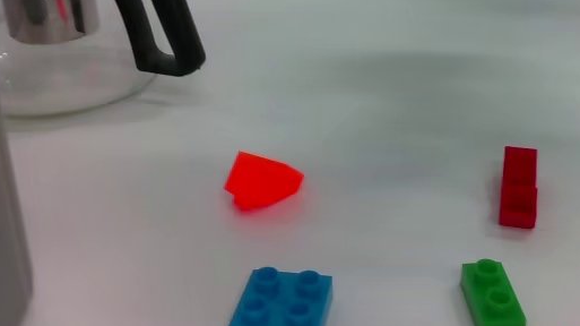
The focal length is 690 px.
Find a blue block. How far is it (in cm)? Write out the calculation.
Location: (282, 312)
Endpoints: (236, 306), (327, 315)
Apparent size = sqrt((327 - 236)**2 + (315 - 306)**2) = 91 px
Actual size ~ 3.2 cm
Depth = focal length * actual size / apparent size = 690 * 3.2 / 91 = 24.3 cm
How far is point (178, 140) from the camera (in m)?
0.382
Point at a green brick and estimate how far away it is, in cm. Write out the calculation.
Location: (492, 303)
Endpoints: (470, 309), (513, 294)
Apparent size = sqrt((513 - 470)**2 + (309 - 294)**2) = 46 px
Actual size ~ 1.7 cm
Depth = focal length * actual size / apparent size = 690 * 1.7 / 46 = 25.5 cm
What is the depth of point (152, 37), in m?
0.419
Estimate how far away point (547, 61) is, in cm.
47.3
